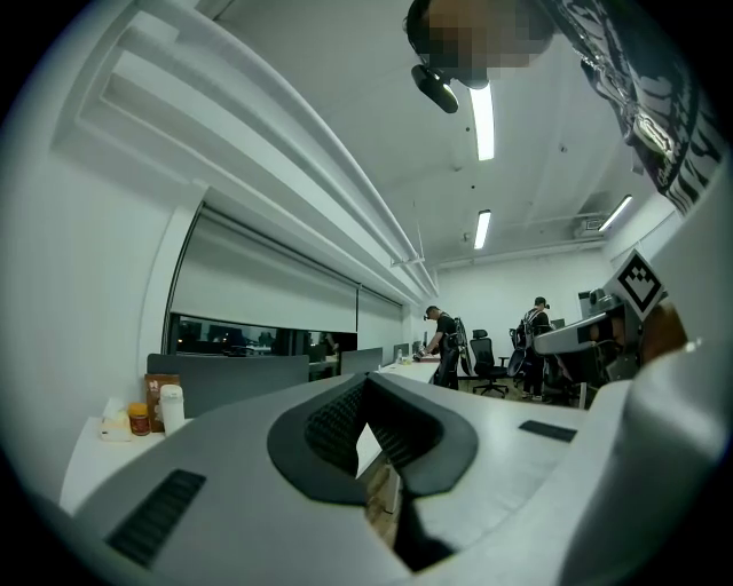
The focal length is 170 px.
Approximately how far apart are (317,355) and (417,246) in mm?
3526

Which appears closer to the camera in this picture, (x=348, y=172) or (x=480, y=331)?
(x=348, y=172)

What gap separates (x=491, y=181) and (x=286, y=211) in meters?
2.970

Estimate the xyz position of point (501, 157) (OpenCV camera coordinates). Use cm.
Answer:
(186.9, -185.3, 165.2)

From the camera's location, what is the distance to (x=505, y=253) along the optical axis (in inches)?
132.99

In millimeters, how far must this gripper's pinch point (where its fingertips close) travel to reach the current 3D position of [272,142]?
1082

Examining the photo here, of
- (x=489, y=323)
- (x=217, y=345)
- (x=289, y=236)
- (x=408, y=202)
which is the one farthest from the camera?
(x=489, y=323)

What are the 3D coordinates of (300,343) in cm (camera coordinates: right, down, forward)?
(-52.8, 43.0, 132.8)

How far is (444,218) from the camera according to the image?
306.3 centimetres

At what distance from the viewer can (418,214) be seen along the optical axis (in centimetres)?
301.7

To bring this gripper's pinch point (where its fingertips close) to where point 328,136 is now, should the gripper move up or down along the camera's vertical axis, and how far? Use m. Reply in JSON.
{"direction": "up", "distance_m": 0.811}

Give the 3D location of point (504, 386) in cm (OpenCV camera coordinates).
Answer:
(261.2, 179.1, 248.9)

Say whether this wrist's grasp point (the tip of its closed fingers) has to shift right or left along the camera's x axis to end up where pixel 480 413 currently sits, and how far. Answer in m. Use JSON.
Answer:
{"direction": "right", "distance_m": 0.037}

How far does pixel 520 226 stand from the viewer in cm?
295.9

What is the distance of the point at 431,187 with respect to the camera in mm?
2380

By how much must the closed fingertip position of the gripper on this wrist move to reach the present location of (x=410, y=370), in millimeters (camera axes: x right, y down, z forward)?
(495, 829, 1686)

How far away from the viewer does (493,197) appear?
94.59 inches

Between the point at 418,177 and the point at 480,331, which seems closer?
the point at 418,177

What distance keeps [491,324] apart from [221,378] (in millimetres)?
4510

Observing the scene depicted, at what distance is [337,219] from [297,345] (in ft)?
3.569

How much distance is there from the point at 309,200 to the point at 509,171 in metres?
2.890

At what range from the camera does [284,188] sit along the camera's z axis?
3.115 feet

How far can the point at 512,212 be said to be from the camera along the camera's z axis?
2.649 meters

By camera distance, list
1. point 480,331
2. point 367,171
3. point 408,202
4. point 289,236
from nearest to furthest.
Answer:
point 289,236 < point 367,171 < point 408,202 < point 480,331

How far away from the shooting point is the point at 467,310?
373.7cm

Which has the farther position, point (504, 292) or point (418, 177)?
point (504, 292)

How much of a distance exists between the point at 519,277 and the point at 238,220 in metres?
5.127
